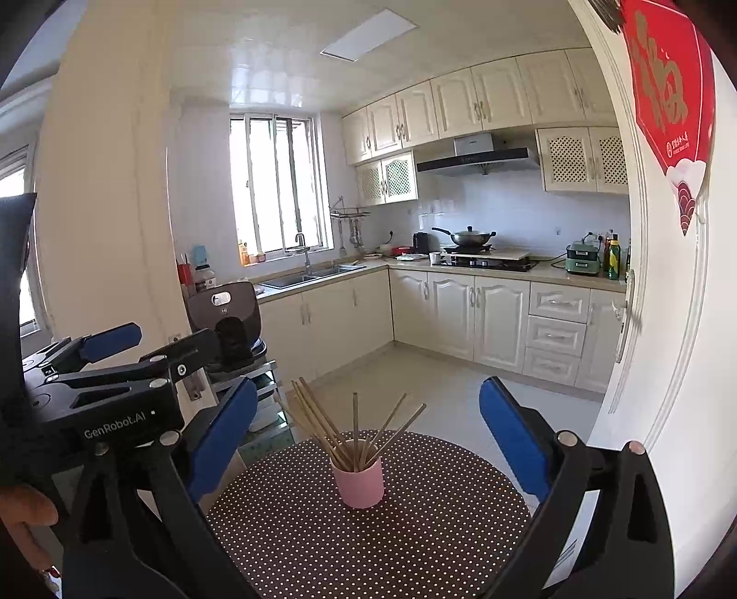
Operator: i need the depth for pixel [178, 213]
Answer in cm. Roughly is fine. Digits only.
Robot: 162
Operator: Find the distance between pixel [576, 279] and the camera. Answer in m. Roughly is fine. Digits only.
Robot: 1.32
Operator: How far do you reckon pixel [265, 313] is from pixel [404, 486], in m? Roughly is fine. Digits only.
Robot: 1.45
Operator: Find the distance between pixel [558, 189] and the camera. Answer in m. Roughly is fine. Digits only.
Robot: 1.43
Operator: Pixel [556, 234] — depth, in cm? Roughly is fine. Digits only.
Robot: 172
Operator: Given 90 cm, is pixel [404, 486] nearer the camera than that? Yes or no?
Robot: yes
